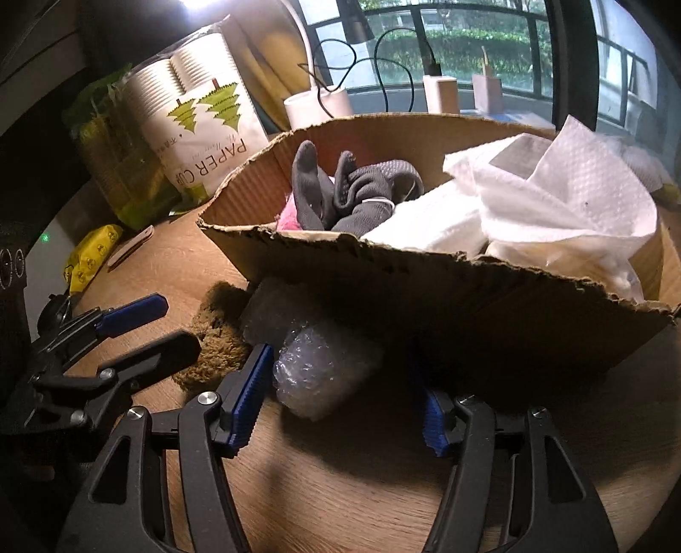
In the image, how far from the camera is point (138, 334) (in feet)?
0.61

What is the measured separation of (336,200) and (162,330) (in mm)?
173

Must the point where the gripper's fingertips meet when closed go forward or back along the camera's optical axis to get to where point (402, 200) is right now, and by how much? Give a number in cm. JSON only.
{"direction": "forward", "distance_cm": 2.9}

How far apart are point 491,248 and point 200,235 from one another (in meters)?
0.27

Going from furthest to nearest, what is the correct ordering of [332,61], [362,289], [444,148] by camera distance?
[332,61], [444,148], [362,289]

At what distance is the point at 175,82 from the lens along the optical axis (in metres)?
0.20

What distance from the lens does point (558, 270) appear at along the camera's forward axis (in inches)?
2.72

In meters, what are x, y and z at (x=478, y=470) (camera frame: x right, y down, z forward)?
(0.036, 0.048, 0.045)

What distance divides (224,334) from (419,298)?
9.6 centimetres

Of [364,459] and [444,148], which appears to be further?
[444,148]

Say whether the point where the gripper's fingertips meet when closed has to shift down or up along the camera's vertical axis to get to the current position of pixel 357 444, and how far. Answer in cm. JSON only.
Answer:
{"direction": "down", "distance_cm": 4.0}

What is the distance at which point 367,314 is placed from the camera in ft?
0.37

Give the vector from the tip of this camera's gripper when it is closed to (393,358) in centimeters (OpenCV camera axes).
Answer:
(2.7, 0.4, -0.4)

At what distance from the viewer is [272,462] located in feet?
0.34

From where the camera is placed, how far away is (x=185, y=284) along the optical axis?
21.0 cm

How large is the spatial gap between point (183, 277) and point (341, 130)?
0.19m

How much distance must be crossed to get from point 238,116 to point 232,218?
18.7 cm

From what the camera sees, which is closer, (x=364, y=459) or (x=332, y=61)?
(x=364, y=459)

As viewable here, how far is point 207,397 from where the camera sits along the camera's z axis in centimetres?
7.5

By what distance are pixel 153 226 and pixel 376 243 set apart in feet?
1.25

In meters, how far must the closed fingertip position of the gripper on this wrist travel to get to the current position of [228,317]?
0.06

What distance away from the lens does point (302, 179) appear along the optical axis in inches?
5.30

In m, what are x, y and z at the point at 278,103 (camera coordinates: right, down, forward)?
(-0.098, -0.292, 0.363)

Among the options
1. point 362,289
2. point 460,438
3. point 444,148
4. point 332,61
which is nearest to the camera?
point 460,438

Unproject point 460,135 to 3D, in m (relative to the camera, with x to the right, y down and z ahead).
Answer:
(0.085, -0.097, 0.146)

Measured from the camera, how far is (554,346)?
0.08 m

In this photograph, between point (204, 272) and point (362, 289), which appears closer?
point (362, 289)
